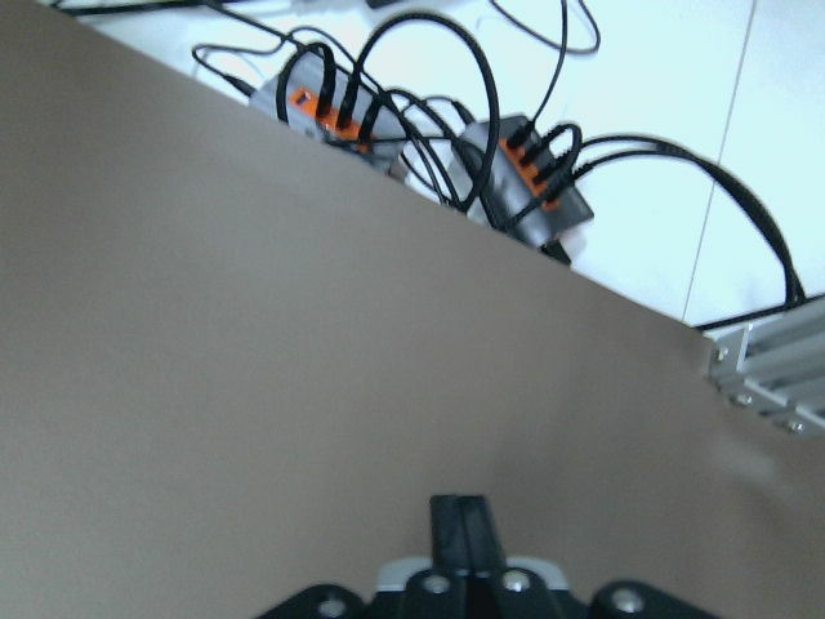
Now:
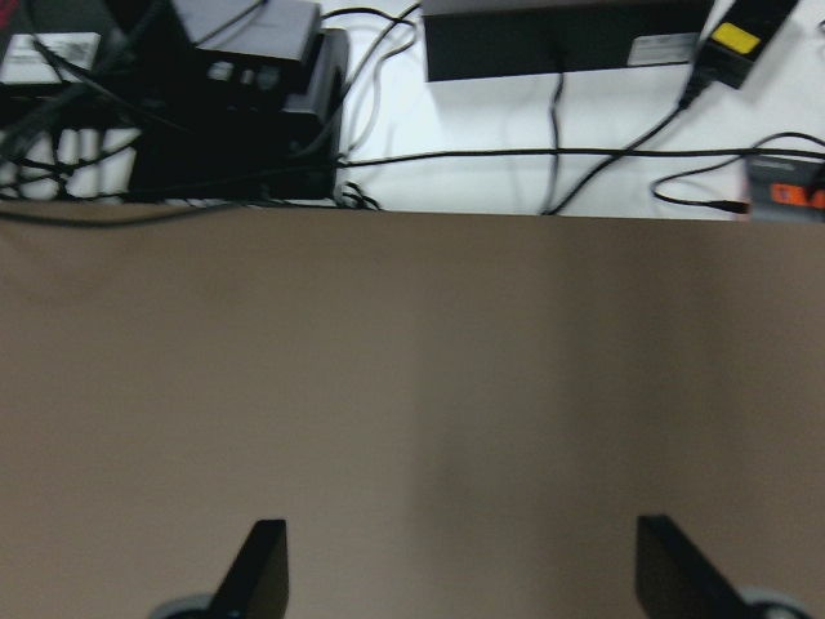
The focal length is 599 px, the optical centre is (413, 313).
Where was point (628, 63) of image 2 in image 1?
out of view
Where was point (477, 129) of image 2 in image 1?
out of view
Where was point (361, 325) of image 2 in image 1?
out of view
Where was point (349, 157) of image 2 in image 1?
out of view
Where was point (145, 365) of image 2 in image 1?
out of view
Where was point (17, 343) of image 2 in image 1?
out of view
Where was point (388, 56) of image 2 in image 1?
out of view
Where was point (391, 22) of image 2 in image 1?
out of view
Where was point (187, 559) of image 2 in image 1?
out of view
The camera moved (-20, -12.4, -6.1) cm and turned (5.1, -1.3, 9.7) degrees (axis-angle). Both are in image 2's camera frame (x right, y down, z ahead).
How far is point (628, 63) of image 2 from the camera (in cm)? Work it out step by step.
In image 1: out of view, so can't triangulate
Estimated depth ≈ 51.1 cm
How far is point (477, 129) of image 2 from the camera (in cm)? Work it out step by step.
In image 1: out of view, so can't triangulate
Estimated depth ≈ 50.3 cm
